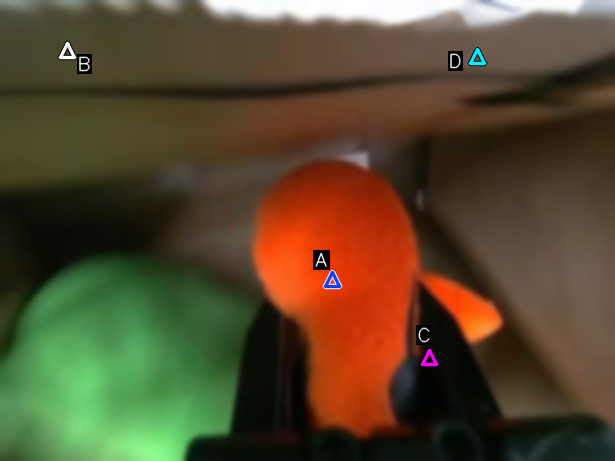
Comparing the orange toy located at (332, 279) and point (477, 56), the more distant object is point (477, 56).
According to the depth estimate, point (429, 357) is 71 mm from the camera.
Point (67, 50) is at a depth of 64 mm.
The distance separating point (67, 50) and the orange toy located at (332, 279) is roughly 62 mm.
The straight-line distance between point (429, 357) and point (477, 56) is 73 mm.
